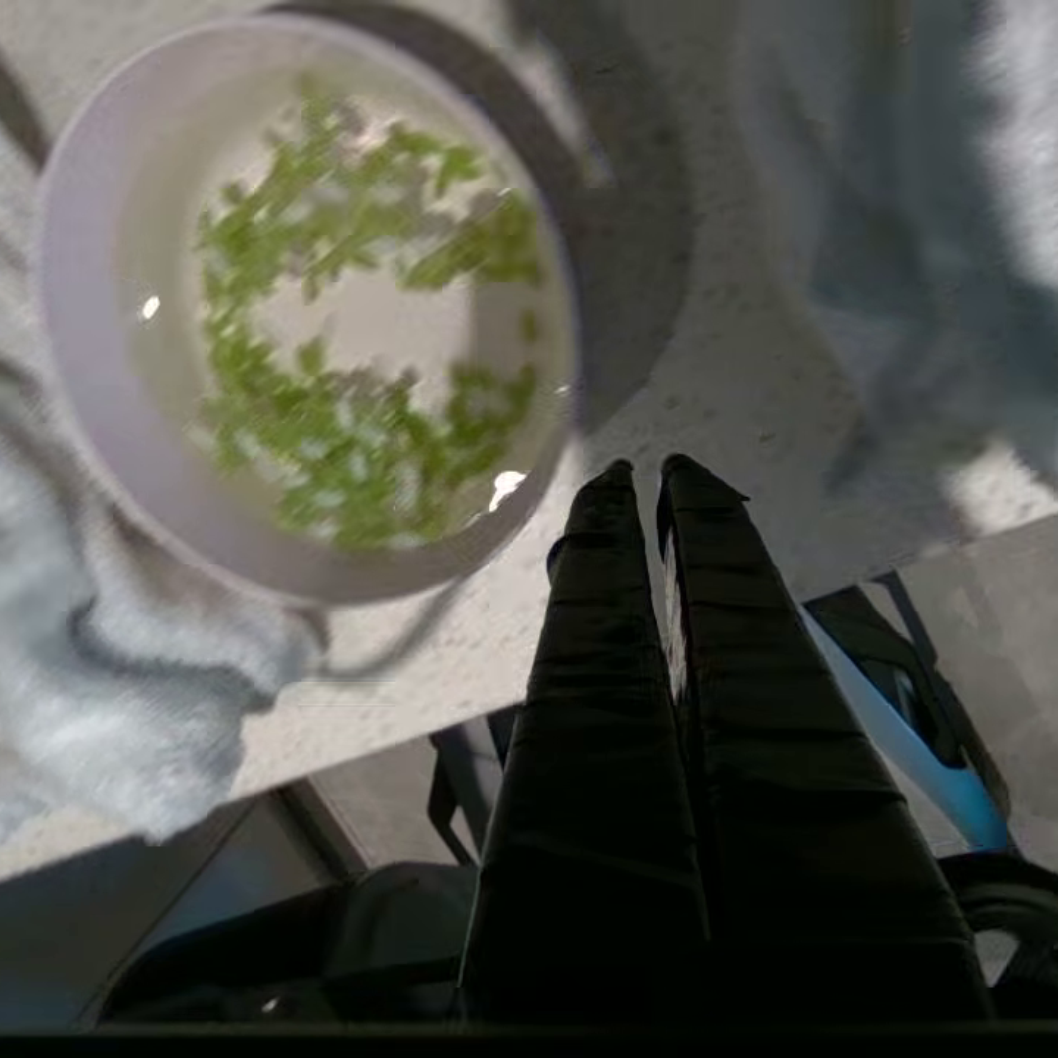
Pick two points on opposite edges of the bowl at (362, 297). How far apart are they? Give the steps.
True span: about 11.9 cm
Endpoints: (53, 365), (564, 253)
Apparent span = sqrt((564 - 53)^2 + (365 - 253)^2) = 523 px
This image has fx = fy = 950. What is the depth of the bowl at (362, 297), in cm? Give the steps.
Distance from the camera = focal length * true span / apparent span = 950 * 11.9 / 523 = 21.6 cm
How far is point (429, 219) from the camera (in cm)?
21.1
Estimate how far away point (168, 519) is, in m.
0.23
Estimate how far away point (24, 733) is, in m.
0.23
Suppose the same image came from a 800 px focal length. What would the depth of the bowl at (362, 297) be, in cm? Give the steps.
Distance from the camera = focal length * true span / apparent span = 800 * 11.9 / 523 = 18.2 cm
